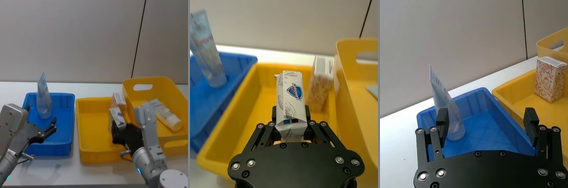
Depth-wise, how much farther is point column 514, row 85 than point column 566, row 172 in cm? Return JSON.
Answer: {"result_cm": 32.2}
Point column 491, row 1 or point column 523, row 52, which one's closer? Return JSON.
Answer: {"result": "point column 491, row 1"}
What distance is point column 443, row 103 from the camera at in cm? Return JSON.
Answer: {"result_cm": 31.1}
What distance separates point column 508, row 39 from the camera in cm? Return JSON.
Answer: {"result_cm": 60.1}
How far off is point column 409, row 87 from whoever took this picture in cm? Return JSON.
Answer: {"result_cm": 51.5}
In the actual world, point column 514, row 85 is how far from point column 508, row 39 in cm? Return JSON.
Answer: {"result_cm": 24.4}
